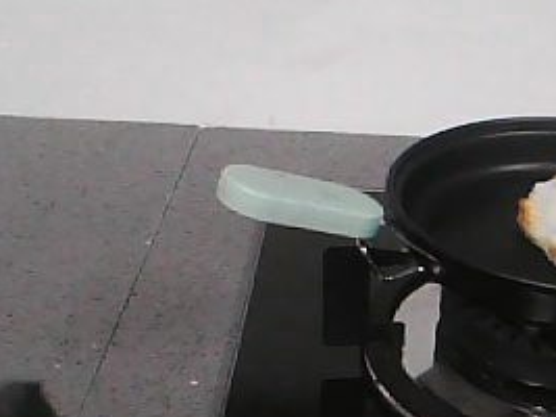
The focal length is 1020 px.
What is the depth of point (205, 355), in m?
0.47
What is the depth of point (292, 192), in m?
0.37
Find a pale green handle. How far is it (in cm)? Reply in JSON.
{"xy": [267, 197], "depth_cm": 36.2}
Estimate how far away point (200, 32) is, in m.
0.68
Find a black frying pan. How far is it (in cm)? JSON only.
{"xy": [459, 182], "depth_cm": 49.1}
